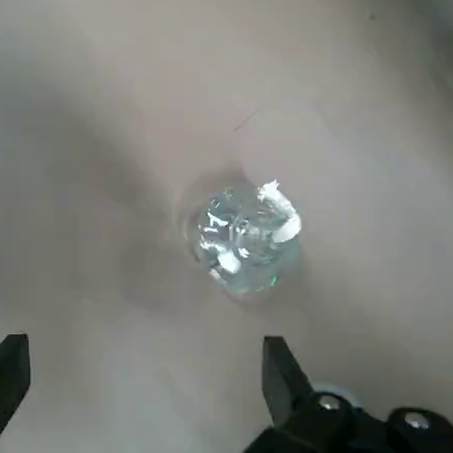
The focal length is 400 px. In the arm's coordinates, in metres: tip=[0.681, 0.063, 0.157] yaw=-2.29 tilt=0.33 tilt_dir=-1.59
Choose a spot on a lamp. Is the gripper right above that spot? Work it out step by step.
Lamp: at (248, 233)
Going straight down, the gripper lands at: (111, 295)
Gap right in the picture ≈ 0.093 m
Gap up in the picture ≈ 0.047 m
Picture right, in the arm's axes = (cos(yaw), sin(yaw)) = (cos(-2.29), sin(-2.29)) = (-0.659, -0.752)
Picture up, in the arm's axes = (-sin(yaw), cos(yaw)) = (0.752, -0.659)
Move = gap right × picture right + gap up × picture up = 0.093 × (-0.659, -0.752) + 0.047 × (0.752, -0.659) = (-0.026, -0.101) m
Target = tip + move = (0.681, 0.063) + (-0.026, -0.101) = (0.655, -0.038) m
Length of the move = √((-0.026)² + (-0.101)²) = 0.104 m
Lined up (within 0.02 m)? 0.104 ≥ 0.02, so no
